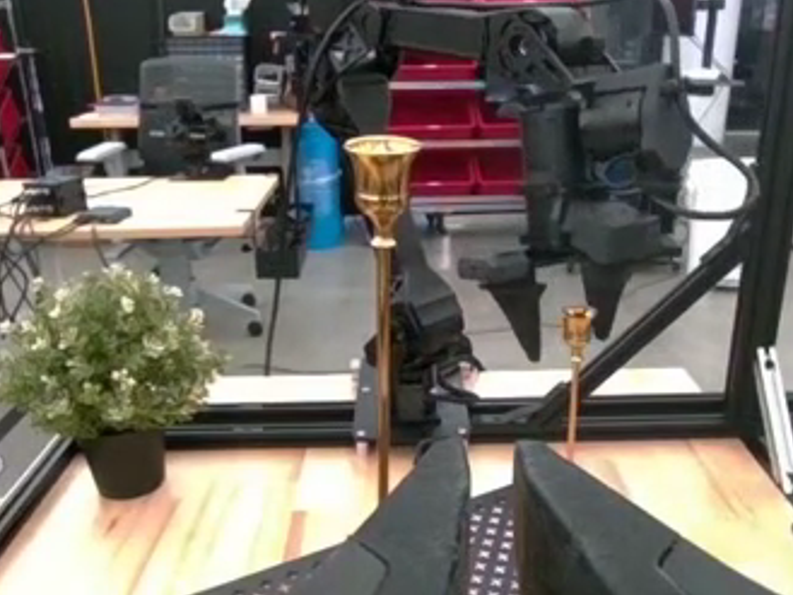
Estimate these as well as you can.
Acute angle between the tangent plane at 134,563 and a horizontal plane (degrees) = 0°
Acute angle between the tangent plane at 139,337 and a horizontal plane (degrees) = 45°
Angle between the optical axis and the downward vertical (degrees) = 73°
